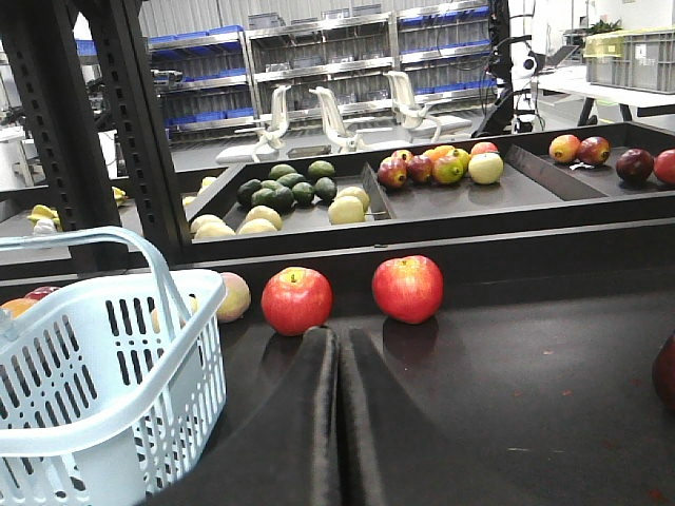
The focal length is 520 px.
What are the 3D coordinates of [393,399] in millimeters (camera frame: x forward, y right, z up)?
(86, 10, -27)

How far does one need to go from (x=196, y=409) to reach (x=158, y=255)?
16.4cm

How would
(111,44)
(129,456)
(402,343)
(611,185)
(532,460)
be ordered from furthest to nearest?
(611,185) > (111,44) > (402,343) > (532,460) > (129,456)

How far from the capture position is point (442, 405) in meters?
0.546

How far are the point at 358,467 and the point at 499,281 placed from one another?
30.45 inches

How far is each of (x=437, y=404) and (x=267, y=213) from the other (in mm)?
624

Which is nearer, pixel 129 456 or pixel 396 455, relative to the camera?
pixel 396 455

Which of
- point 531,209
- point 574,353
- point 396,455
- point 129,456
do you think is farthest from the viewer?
point 531,209

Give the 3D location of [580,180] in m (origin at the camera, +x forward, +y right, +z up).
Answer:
(1.063, 0.501, 0.116)

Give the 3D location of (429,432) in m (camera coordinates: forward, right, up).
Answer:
(0.077, 0.014, -0.029)

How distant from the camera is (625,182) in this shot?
1182mm

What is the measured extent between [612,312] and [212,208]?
0.881m

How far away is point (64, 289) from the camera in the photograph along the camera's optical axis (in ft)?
1.901

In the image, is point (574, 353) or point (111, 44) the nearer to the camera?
point (574, 353)

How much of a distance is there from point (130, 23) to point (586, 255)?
2.515 ft

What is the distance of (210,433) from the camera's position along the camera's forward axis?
53.6cm

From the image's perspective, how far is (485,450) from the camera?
479 millimetres

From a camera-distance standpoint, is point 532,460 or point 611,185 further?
point 611,185

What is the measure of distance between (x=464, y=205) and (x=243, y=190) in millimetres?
560

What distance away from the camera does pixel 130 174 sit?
824mm

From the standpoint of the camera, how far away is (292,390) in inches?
3.46

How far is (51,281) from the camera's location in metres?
0.869

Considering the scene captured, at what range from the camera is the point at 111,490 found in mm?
374
